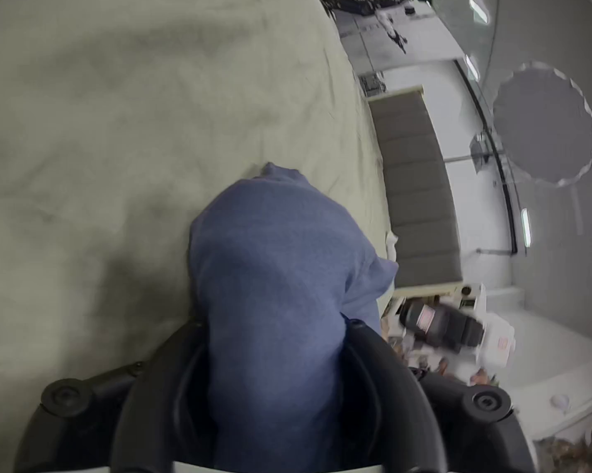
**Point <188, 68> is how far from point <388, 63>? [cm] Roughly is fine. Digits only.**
316

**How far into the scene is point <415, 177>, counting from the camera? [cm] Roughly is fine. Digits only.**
110

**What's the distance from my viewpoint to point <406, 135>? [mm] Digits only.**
1142

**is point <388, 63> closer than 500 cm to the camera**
Yes

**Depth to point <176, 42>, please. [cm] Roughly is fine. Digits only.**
7

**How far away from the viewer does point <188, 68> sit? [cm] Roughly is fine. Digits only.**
8

